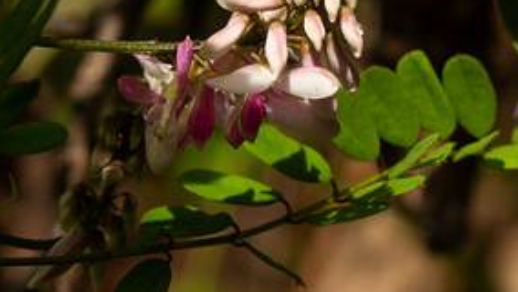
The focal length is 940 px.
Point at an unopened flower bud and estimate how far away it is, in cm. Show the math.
Pixel: (61, 250)
Edges: (33, 287), (84, 230)
Apparent span = sqrt((84 - 33)^2 + (287 - 230)^2) = 76 px
Physical span: about 1.3 cm
Depth = focal length * physical span / apparent span = 940 * 1.3 / 76 = 16.1 cm
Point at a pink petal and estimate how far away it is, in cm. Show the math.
Pixel: (298, 115)
Edges: (263, 97), (338, 134)
Apparent span = sqrt((338 - 263)^2 + (134 - 97)^2) = 84 px
Physical span: about 1.3 cm
Depth = focal length * physical span / apparent span = 940 * 1.3 / 84 = 14.5 cm
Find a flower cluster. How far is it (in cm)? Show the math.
Pixel: (256, 68)
Edges: (145, 132), (356, 6)
Apparent span = sqrt((356 - 145)^2 + (132 - 6)^2) = 246 px
Physical span: about 3.9 cm
Depth = focal length * physical span / apparent span = 940 * 3.9 / 246 = 14.9 cm
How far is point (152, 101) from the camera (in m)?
0.153
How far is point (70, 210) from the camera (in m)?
0.163
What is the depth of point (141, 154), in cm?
15.6
